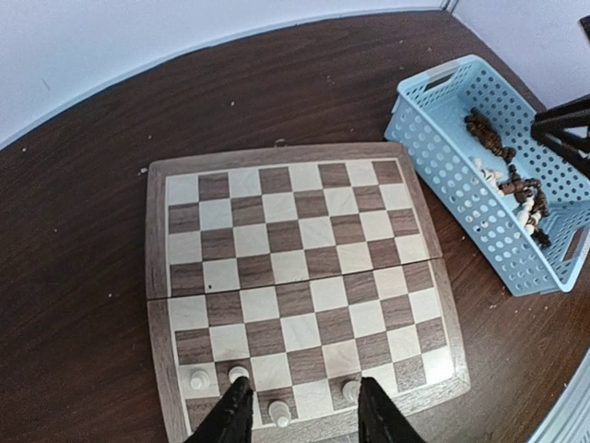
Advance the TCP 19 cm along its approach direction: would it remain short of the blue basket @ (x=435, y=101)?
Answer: yep
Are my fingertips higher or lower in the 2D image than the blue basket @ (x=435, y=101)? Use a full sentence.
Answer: The fingertips are lower in the 2D image.
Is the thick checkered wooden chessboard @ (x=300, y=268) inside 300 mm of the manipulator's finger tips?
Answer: yep
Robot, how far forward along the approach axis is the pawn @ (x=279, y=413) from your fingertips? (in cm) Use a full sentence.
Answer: The forward offset of the pawn @ (x=279, y=413) from the gripper's fingertips along the gripper's pointing direction is 7.9 cm.
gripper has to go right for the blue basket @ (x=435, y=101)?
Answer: yep
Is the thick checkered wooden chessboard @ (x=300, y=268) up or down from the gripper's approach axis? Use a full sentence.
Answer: To aim directly at the thick checkered wooden chessboard @ (x=300, y=268), the end effector must shift, in its own frame, down.
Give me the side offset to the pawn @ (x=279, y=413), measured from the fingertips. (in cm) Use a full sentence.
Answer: The horizontal offset in the image from the tool tip to the pawn @ (x=279, y=413) is 2.1 cm to the left.
